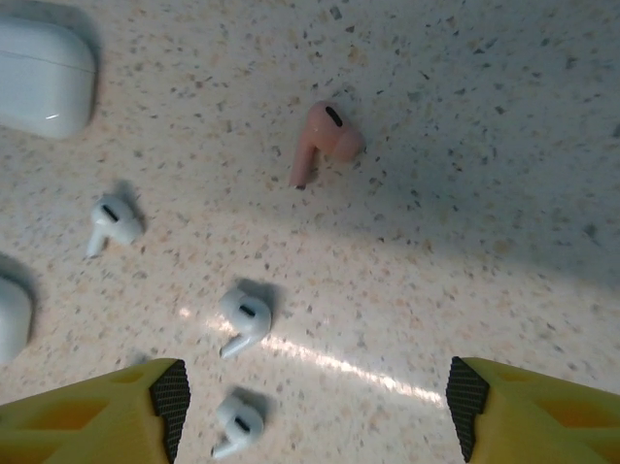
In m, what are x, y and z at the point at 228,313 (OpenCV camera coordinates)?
(-0.032, 0.032, 0.150)

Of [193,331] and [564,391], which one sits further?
[193,331]

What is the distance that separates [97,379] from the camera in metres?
0.077

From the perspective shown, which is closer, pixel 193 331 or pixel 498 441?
pixel 498 441

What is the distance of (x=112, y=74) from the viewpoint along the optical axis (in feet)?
0.526

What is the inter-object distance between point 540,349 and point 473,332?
0.074ft

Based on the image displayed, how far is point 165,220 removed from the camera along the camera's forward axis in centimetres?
16.4

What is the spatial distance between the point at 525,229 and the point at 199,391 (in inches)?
5.92

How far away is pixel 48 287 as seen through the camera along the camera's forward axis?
7.44 inches

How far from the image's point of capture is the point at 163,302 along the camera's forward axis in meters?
0.171

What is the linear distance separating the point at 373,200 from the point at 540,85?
0.063 metres

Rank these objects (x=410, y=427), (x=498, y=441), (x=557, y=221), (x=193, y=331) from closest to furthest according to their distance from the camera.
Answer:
(x=498, y=441), (x=557, y=221), (x=410, y=427), (x=193, y=331)

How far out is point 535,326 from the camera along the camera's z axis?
0.130 meters

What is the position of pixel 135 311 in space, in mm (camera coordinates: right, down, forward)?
(-81, 37, 176)

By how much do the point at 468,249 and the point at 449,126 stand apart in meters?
0.043

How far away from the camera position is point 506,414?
2.59 inches

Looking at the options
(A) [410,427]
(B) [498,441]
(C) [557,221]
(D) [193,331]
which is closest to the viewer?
(B) [498,441]

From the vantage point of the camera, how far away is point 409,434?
0.486 feet

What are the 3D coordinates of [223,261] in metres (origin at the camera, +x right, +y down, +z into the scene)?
(-0.036, 0.012, 0.159)

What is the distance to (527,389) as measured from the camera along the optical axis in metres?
0.070

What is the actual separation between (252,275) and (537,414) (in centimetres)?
11.3

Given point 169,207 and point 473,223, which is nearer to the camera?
point 473,223

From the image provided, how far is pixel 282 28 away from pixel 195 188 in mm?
70
